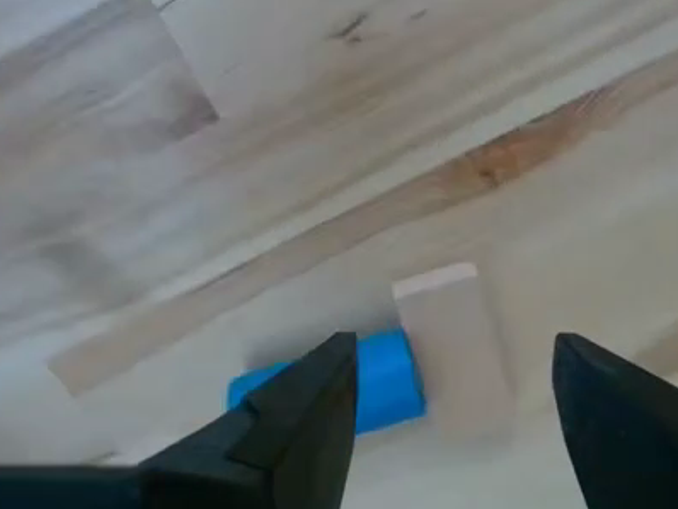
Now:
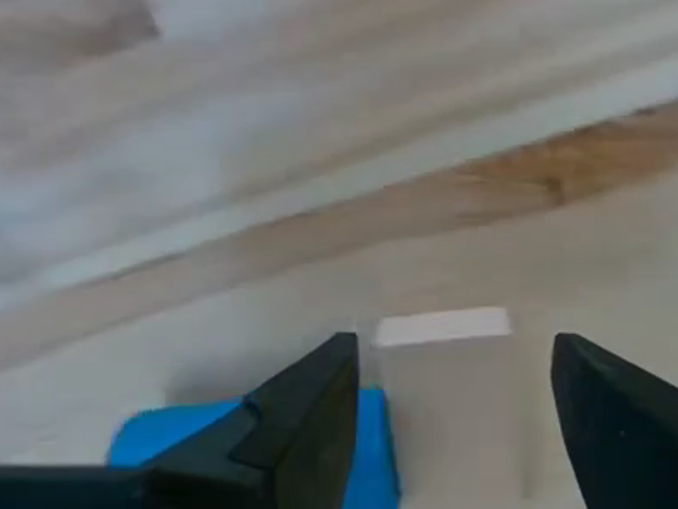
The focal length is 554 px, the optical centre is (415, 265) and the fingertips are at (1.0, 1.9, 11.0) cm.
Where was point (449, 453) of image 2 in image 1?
[454, 364]
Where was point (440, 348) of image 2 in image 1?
[435, 293]
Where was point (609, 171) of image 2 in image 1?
[524, 159]
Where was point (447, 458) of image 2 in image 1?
[453, 369]
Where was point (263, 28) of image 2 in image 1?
[287, 104]
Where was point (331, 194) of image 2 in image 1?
[345, 205]
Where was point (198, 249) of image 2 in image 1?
[259, 257]
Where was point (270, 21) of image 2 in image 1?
[291, 99]
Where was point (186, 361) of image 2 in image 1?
[261, 337]
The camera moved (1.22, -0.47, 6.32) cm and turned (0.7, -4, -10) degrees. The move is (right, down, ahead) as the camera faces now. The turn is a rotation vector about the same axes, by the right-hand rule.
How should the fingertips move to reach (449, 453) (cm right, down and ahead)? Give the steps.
Same point in image 1: (454, 364)
Lens distortion: small
With the camera's turn undone = (454, 364) rotated by (-0.7, 4, 10) degrees = (474, 380)
Parallax in y = 380 - 453 = -73 px
Pixels from centre = 380 - 265 = 115 px
Depth = (focal length * move down - pixels from centre * move ahead) / parallax = (554 * (-0.47) - 115 * 6.32) / (-73) = (-260.38 - 726.8) / (-73) = -987.18 / (-73) = 13.5 cm
Right of the camera = (x - centre x) * depth / focal length = (449 - 415) * 13.5 / 554 = 0.8 cm
Down from the camera = (y - centre y) * depth / focal length = (453 - 265) * 13.5 / 554 = 4.6 cm
From the fingertips = (right, down, depth) - fingertips = (0.8, 4.6, 13.5) - (1.0, 1.9, 11.0) = (-0.2, 2.7, 2.5) cm
Would closing now pinch that exact spot? no
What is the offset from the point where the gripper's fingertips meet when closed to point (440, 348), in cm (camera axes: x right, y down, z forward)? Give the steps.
Same point in image 1: (435, 293)
Lens distortion: small
With the camera's turn undone = (435, 293) rotated by (-0.7, 4, 10) degrees = (468, 306)
Parallax in y = 306 - 348 = -42 px
Pixels from centre = 306 - 265 = 41 px
Depth = (focal length * move down - pixels from centre * move ahead) / parallax = (554 * (-0.47) - 41 * 6.32) / (-42) = (-260.38 - 259.12) / (-42) = -519.5 / (-42) = 12.4 cm
Right of the camera = (x - centre x) * depth / focal length = (440 - 415) * 12.4 / 554 = 0.6 cm
Down from the camera = (y - centre y) * depth / focal length = (348 - 265) * 12.4 / 554 = 1.9 cm
From the fingertips = (right, down, depth) - fingertips = (0.6, 1.9, 12.4) - (1.0, 1.9, 11.0) = (-0.4, 0.0, 1.4) cm
Would closing now pinch that exact spot? maybe
